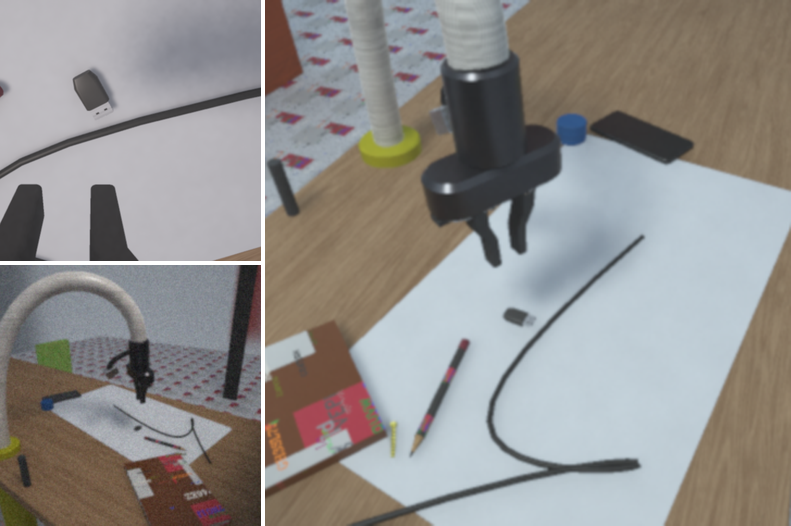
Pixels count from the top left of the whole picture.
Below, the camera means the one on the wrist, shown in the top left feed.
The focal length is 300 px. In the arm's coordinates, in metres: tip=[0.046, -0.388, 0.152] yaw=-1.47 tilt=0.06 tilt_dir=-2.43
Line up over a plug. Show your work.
Plug: pixel (92, 94)
Spot straight below the gripper: (73, 98)
Offset right in the image ≈ 0.013 m
Offset up in the image ≈ 0.007 m
Image right, in the arm's axes = (cos(yaw), sin(yaw)) = (cos(-1.47), sin(-1.47)) = (0.101, -0.995)
Image up, in the arm's axes = (-sin(yaw), cos(yaw)) = (0.995, 0.101)
Move = offset right × image right + offset up × image up = 0.013 × (0.101, -0.995) + 0.007 × (0.995, 0.101) = (0.008, -0.012) m
New position = tip + move = (0.046, -0.388) + (0.008, -0.012) = (0.054, -0.400) m
Distance to move = √(0.008² + (-0.012)²) = 0.014 m
Lined up already (within 0.02 m)? 0.014 < 0.02, so yes
